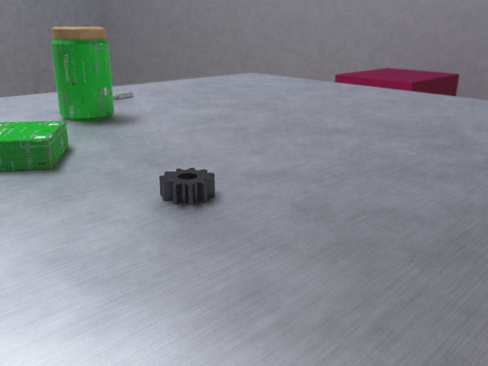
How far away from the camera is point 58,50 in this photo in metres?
0.604

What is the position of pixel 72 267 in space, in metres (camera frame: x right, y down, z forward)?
(-0.098, 0.048, 0.264)

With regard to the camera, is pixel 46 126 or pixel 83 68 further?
pixel 83 68

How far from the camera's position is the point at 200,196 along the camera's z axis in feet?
1.176

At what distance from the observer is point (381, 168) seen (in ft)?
1.462

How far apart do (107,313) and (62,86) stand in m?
0.476

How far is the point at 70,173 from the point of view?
1.389 ft

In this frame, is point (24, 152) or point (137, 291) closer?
point (137, 291)

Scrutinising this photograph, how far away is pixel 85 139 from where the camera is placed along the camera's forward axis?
1.785 feet

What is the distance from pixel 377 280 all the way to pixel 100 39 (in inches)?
20.34

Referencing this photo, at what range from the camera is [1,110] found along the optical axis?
70.9 cm

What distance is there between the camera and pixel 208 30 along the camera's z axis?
366.0cm

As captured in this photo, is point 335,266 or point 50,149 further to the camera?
point 50,149

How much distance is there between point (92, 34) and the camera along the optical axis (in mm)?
606

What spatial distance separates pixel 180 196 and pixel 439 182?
0.229 metres

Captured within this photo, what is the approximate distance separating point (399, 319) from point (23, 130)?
1.288ft

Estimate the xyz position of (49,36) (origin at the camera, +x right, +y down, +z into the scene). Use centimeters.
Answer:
(-165.9, -124.3, 393.5)
